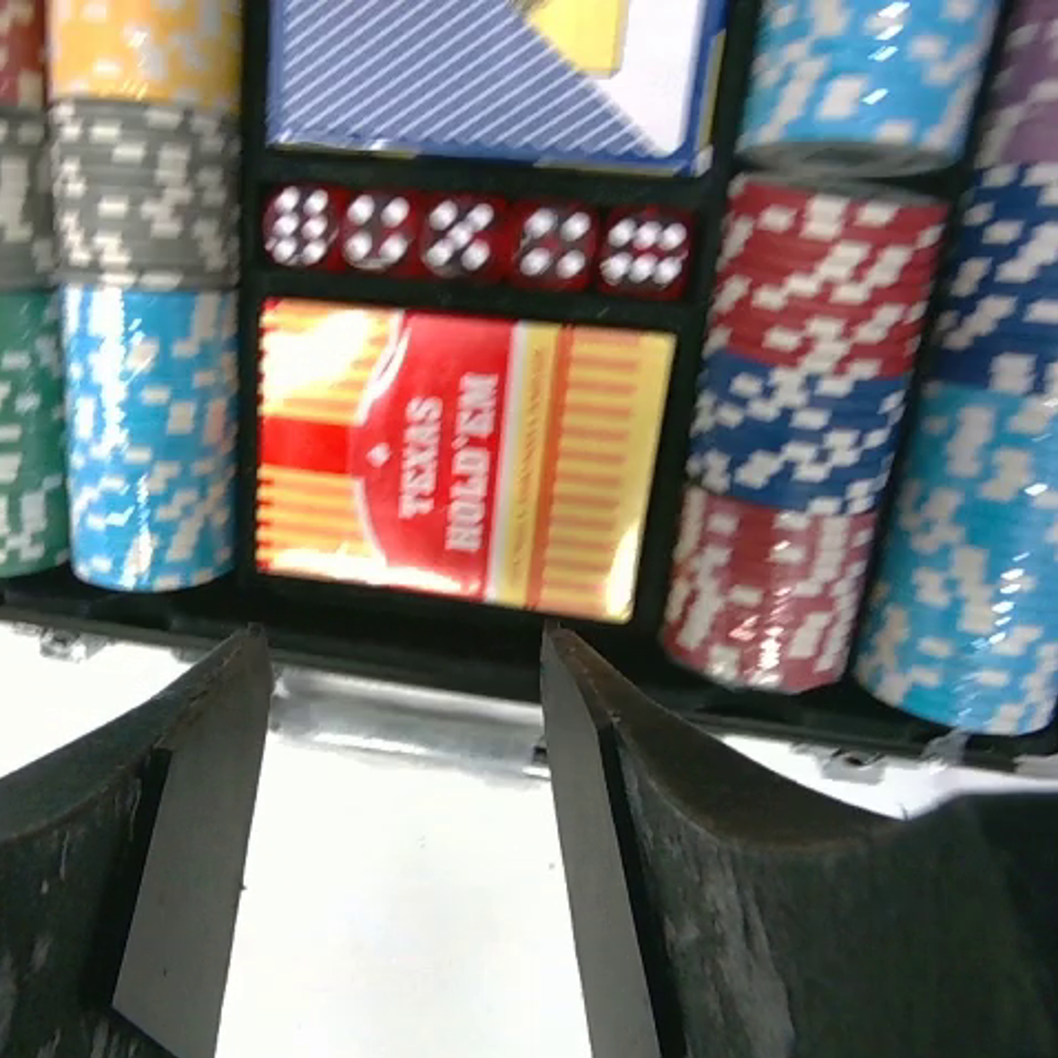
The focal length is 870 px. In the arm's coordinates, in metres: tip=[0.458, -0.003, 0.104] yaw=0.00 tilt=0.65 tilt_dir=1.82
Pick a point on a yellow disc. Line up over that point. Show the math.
Yellow disc: pixel (116, 49)
Where the gripper would land: (459, 560)
Offset right in the image ≈ -0.063 m
Offset up in the image ≈ 0.107 m
Image right, in the arm's axes = (cos(yaw), sin(yaw)) = (cos(0.00), sin(0.00)) = (1.000, 0.000)
Image up, in the arm's axes = (-sin(yaw), cos(yaw)) = (0.000, 1.000)
Move = offset right · image right + offset up · image up = -0.063 · (1.000, 0.000) + 0.107 · (0.000, 1.000) = (-0.063, 0.107) m
Target = tip + move = (0.458, -0.003) + (-0.063, 0.107) = (0.395, 0.104) m
Length of the move = √((-0.063)² + 0.107²) = 0.124 m
Lined up to begin with (within 0.02 m)? 0.124 ≥ 0.02, so no
